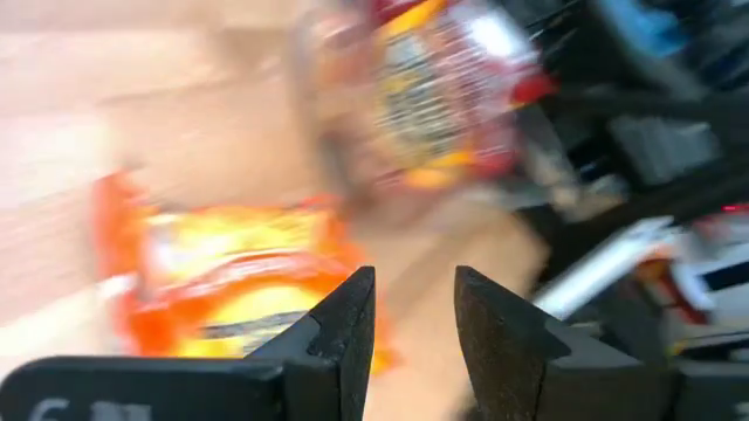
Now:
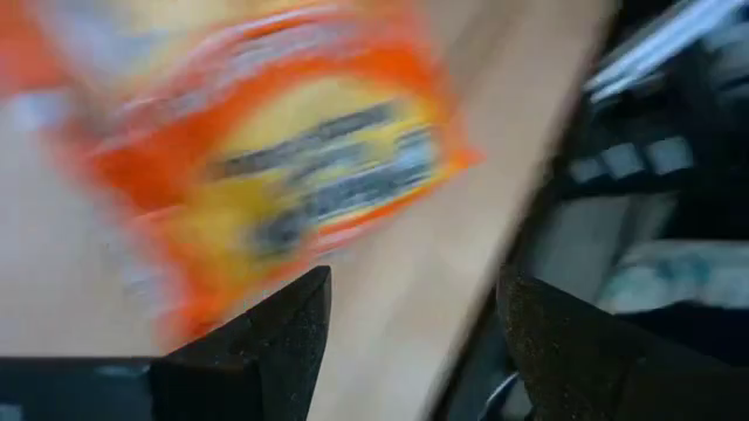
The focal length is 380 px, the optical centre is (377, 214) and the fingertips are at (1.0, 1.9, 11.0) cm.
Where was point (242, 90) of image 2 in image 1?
[231, 287]
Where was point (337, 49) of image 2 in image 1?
[297, 271]
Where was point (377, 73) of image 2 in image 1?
[319, 287]
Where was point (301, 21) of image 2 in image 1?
[278, 254]
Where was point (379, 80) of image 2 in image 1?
[320, 291]
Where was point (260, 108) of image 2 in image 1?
[240, 299]
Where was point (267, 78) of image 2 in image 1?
[247, 283]
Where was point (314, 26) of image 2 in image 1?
[285, 258]
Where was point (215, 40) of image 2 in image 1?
[226, 259]
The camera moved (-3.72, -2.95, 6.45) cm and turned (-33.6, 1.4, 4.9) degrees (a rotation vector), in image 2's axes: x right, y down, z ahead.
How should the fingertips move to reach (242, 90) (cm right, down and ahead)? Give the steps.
Same point in image 1: (231, 287)
Lens distortion: small
Corrected for the turn = (231, 287) rotated by (33.6, -1.4, -4.9) degrees = (209, 69)
Shift in x = 209 - 242 = -33 px
Pixels from centre = 209 - 377 = -168 px
Depth = (focal length × move right - pixels from centre × move ahead) / shift = (380 × (-3.72) - (-168) × 6.45) / (-33) = (-1413.6 - (-1083.6)) / (-33) = -330 / (-33) = 10.0 cm
Right of the camera = (x - centre x) × depth / focal length = (242 - 377) × 10.0 / 380 = -3.6 cm
Down from the camera = (y - centre y) × depth / focal length = (90 - 214) × 10.0 / 380 = -3.3 cm
Offset = (right, down, depth) - fingertips = (-3.6, -3.3, 10.0) - (1.0, 1.9, 11.0) = (-4.6, -5.2, -1.0) cm
Between the fingers? no
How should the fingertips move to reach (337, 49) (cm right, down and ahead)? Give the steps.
Same point in image 1: (297, 271)
Lens distortion: small
Corrected for the turn = (297, 271) rotated by (33.6, -1.4, -4.9) degrees = (275, 44)
Shift in x = 275 - 337 = -62 px
Pixels from centre = 275 - 377 = -102 px
Depth = (focal length × move right - pixels from centre × move ahead) / shift = (380 × (-3.72) - (-102) × 6.45) / (-62) = (-1413.6 - (-657.9)) / (-62) = -755.7 / (-62) = 12.2 cm
Right of the camera = (x - centre x) × depth / focal length = (337 - 377) × 12.2 / 380 = -1.3 cm
Down from the camera = (y - centre y) × depth / focal length = (49 - 214) × 12.2 / 380 = -5.3 cm
Offset = (right, down, depth) - fingertips = (-1.3, -5.3, 12.2) - (1.0, 1.9, 11.0) = (-2.3, -7.2, 1.2) cm
Between the fingers? no
